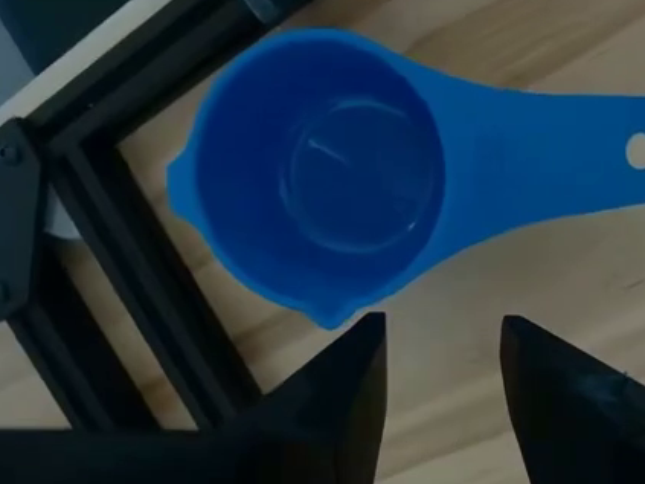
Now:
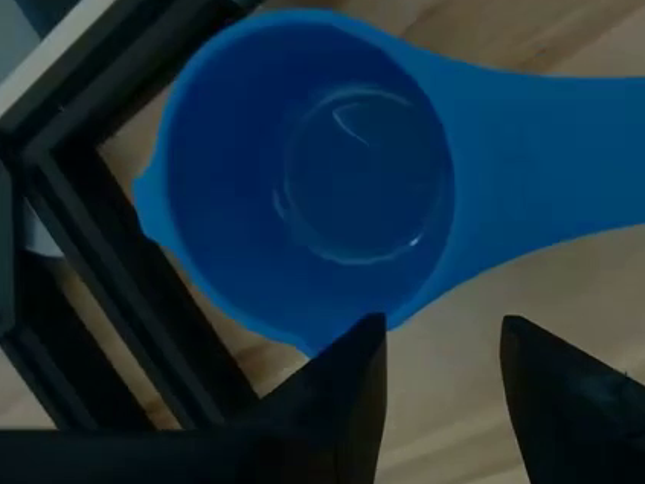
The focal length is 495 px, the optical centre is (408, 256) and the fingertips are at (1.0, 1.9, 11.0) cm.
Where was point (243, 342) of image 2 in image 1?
[241, 326]
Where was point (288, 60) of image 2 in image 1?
[310, 70]
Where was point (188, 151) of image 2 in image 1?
[221, 143]
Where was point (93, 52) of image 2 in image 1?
[129, 56]
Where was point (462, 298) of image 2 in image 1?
[442, 283]
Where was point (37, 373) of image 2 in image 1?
[43, 350]
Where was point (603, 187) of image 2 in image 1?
[563, 181]
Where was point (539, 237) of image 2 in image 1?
[511, 218]
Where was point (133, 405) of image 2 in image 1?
[129, 385]
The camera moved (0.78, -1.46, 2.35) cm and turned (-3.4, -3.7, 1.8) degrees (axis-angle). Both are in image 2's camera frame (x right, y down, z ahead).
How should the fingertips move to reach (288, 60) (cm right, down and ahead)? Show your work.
Same point in image 1: (310, 70)
Lens distortion: small
Corrected for the turn = (310, 70) rotated by (3.4, 3.7, -1.8) degrees = (335, 41)
Parallax in x = 335 − 288 = 47 px
Pixels from centre = 335 − 408 = -73 px
Depth = (focal length × move right − pixels from centre × move ahead) / parallax = (495 × 0.78 − (-73) × 2.35) / 47 = (386.1 − (-171.55)) / 47 = 557.65 / 47 = 11.9 cm
Right of the camera = (x − centre x) × depth / focal length = (288 − 408) × 11.9 / 495 = -2.9 cm
Down from the camera = (y − centre y) × depth / focal length = (60 − 256) × 11.9 / 495 = -4.7 cm
Offset = (right, down, depth) − fingertips = (-2.9, -4.7, 11.9) − (1.0, 1.9, 11.0) = (-3.9, -6.6, 0.9) cm
Between the fingers? no
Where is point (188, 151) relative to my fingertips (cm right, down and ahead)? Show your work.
Same point in image 1: (221, 143)
Lens distortion: small
Corrected for the turn = (221, 143) rotated by (3.4, 3.7, -1.8) degrees = (250, 120)
Parallax in x = 250 − 188 = 62 px
Pixels from centre = 250 − 408 = -158 px
Depth = (focal length × move right − pixels from centre × move ahead) / parallax = (495 × 0.78 − (-158) × 2.35) / 62 = (386.1 − (-371.3)) / 62 = 757.4 / 62 = 12.2 cm
Right of the camera = (x − centre x) × depth / focal length = (188 − 408) × 12.2 / 495 = -5.4 cm
Down from the camera = (y − centre y) × depth / focal length = (151 − 256) × 12.2 / 495 = -2.6 cm
Offset = (right, down, depth) − fingertips = (-5.4, -2.6, 12.2) − (1.0, 1.9, 11.0) = (-6.4, -4.5, 1.2) cm
Between the fingers? no
